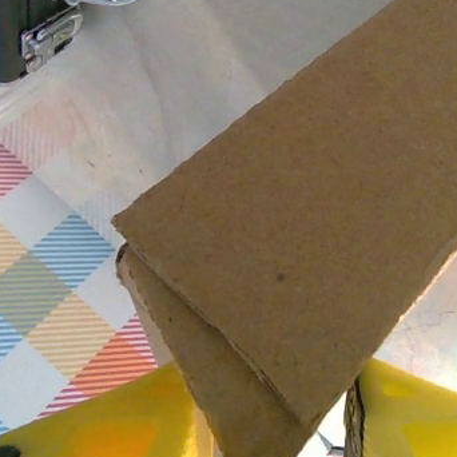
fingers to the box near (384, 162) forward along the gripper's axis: 0.7 inches
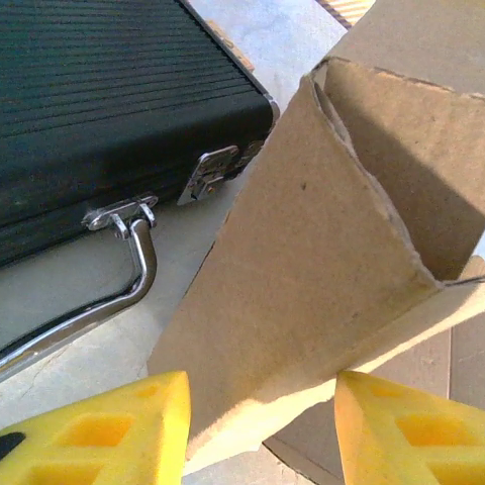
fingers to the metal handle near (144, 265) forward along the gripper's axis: 3.6 inches
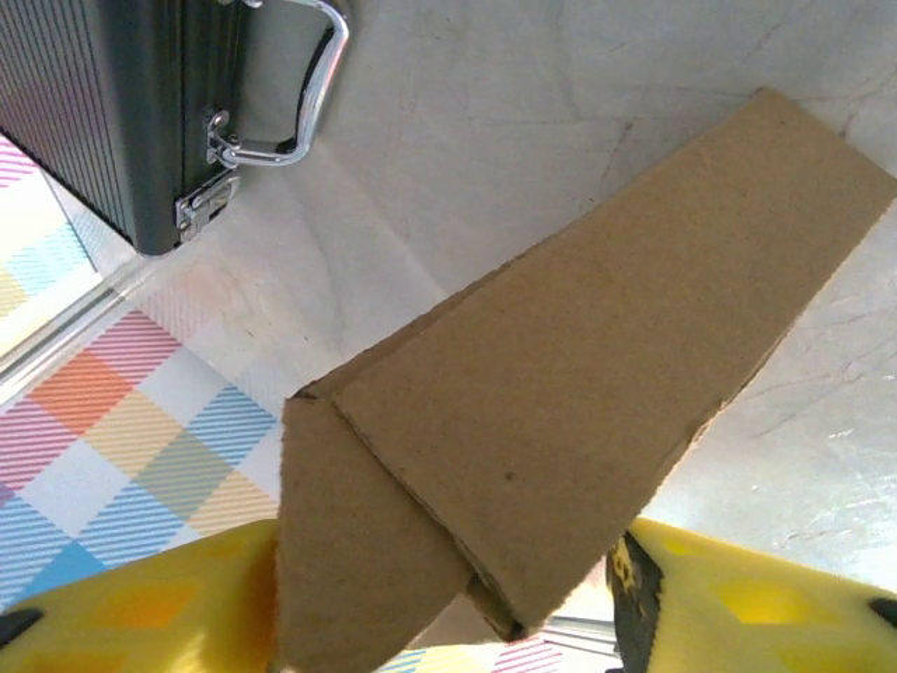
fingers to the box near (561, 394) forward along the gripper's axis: 0.3 inches
